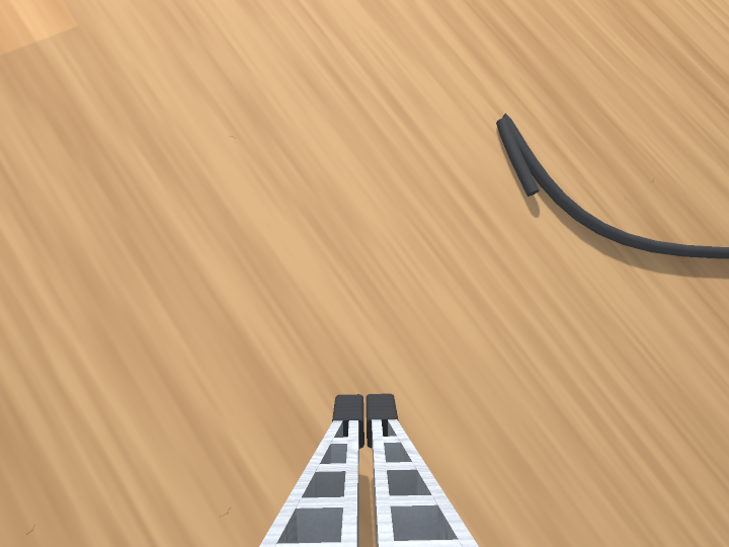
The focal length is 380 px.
camera-to-point at (x=409, y=232) distance	0.171 meters
depth at the point at (x=336, y=389)	0.149 meters
distance between the point at (x=273, y=288) and the point at (x=352, y=267)	0.034 meters
range to the point at (x=273, y=288)	0.157 meters
depth excess of the point at (x=728, y=152) over the point at (x=352, y=267)	0.043 meters
